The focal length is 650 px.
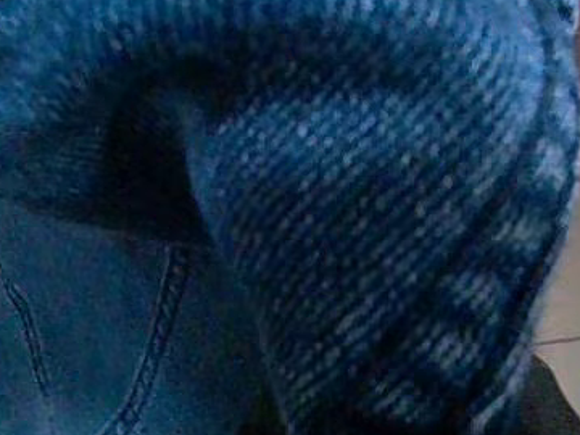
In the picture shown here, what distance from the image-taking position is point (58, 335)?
15.6 cm

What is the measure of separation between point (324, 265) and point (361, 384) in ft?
0.037

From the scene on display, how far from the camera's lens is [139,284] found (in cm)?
12.1

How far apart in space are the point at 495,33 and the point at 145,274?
0.265ft

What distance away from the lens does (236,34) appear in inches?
2.20

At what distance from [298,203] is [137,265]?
2.77 inches

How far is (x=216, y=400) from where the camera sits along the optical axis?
0.108 meters

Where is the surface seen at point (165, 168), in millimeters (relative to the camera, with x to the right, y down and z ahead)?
(-13, -5, 68)

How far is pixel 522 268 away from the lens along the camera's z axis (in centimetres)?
6.0

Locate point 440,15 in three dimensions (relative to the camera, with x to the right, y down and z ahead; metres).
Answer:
(0.013, -0.018, 0.056)

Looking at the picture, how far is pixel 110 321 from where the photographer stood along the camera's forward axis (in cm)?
13.1

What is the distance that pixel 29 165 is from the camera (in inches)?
2.61

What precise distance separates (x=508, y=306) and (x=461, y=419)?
1.1cm

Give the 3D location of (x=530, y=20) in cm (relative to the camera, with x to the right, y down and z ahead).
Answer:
(2.4, -1.9, 6.2)

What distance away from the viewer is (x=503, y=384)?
5.9 centimetres

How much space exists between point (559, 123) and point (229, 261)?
35mm

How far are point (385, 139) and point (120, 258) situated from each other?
82 millimetres

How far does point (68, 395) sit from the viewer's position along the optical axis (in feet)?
0.489
